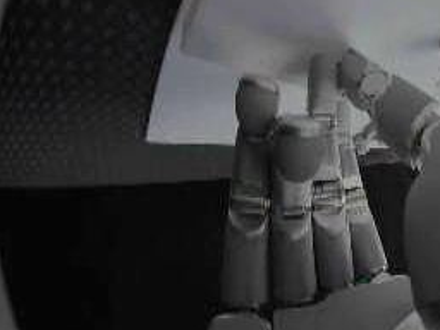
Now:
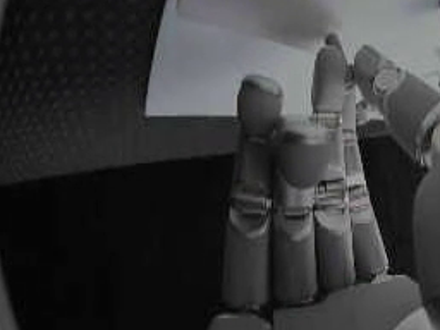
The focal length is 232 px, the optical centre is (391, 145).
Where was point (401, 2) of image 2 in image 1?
[403, 42]
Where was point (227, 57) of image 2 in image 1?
[228, 89]
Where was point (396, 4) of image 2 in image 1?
[398, 44]
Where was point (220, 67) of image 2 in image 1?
[221, 99]
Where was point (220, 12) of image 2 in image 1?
[224, 49]
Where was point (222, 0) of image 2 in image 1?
[226, 38]
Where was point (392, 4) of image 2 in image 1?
[394, 44]
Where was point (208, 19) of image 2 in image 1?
[212, 55]
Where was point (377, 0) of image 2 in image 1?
[380, 41]
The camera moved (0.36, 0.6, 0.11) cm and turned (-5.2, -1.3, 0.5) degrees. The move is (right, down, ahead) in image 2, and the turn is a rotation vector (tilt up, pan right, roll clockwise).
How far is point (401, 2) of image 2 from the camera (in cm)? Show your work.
Same point in image 1: (403, 42)
Lens distortion: too large to triangulate
Depth ~ 12.0 cm
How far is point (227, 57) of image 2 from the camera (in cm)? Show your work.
Same point in image 1: (228, 89)
Lens distortion: too large to triangulate
Depth ~ 11.8 cm
